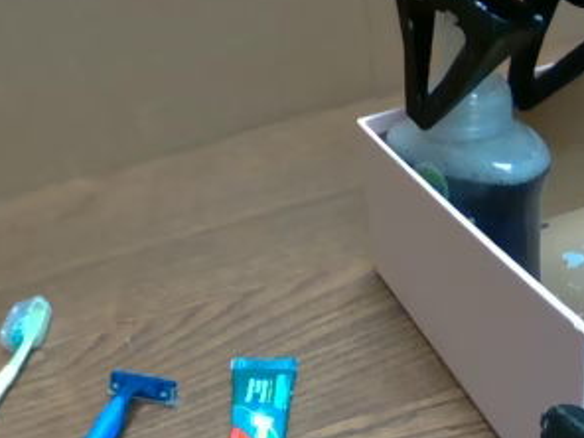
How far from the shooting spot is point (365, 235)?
17.43 inches

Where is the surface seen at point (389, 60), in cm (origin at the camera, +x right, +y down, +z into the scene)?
(9.2, -15.3, 62.5)

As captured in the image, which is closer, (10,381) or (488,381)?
(488,381)

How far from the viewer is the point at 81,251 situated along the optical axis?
48.7 centimetres

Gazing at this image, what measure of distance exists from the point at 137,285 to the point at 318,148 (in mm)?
212

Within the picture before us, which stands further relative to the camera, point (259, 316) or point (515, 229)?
point (259, 316)

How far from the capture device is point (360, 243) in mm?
434

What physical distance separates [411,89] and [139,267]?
249 mm

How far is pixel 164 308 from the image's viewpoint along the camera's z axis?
1.344 feet

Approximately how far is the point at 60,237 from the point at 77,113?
12.4 centimetres

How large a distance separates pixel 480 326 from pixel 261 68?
38.4cm

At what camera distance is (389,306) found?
1.241ft

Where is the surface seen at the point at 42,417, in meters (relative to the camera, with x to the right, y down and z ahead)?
(-0.138, 0.110, 0.345)

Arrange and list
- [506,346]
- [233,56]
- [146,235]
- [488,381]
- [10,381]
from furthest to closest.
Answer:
[233,56], [146,235], [10,381], [488,381], [506,346]

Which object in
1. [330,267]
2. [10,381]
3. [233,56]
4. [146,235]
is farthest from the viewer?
[233,56]

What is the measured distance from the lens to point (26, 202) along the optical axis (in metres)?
0.58

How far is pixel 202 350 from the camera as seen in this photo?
0.37 meters

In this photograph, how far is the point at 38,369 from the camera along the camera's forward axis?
378 millimetres

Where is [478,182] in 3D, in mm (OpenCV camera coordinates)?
(81, -16, 290)

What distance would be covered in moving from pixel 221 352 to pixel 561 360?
0.20m

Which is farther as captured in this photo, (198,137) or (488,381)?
(198,137)

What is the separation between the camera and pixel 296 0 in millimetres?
572
